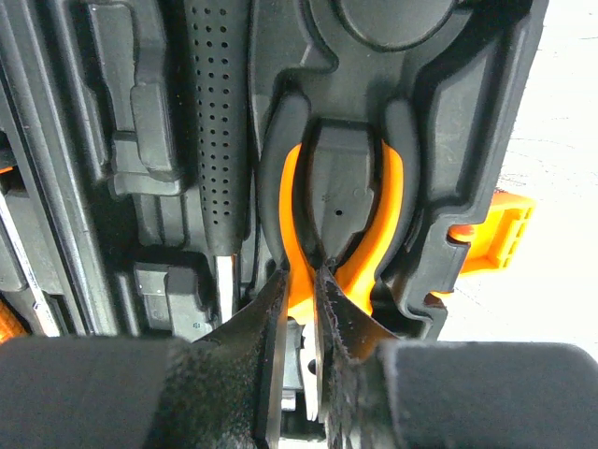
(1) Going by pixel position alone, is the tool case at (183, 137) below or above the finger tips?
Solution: above
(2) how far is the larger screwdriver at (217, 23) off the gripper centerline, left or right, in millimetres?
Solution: left: 21 mm
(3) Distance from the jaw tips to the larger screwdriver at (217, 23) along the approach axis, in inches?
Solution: ~0.7 in
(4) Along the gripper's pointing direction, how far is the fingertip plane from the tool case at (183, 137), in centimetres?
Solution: ~1.5 cm
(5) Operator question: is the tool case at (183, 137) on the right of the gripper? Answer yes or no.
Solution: no
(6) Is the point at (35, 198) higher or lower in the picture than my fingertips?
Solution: higher
